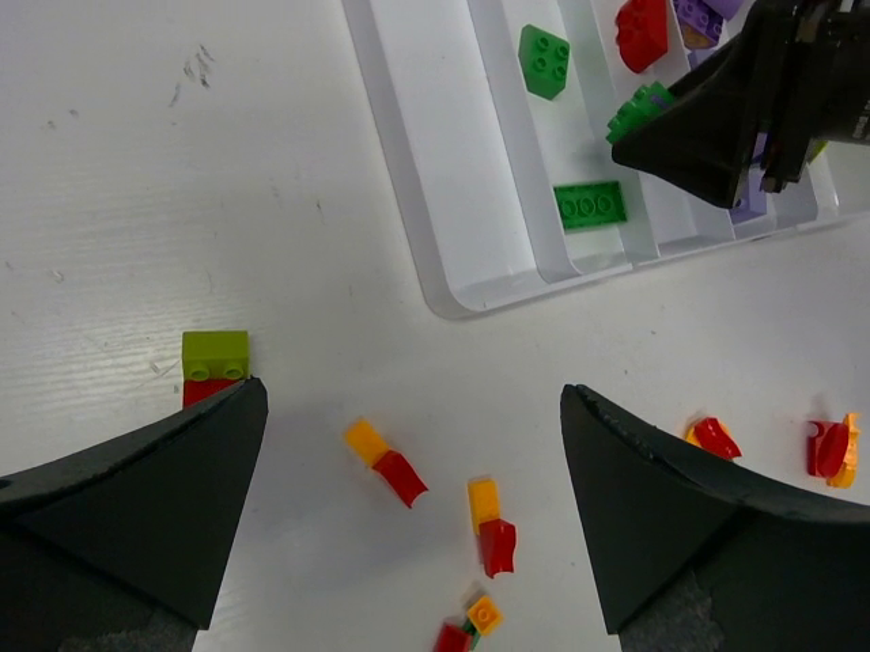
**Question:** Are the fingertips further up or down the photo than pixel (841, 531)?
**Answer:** up

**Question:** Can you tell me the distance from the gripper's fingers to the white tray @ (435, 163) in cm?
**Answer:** 24.2 cm

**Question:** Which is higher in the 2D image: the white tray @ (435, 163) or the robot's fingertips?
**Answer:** the white tray @ (435, 163)

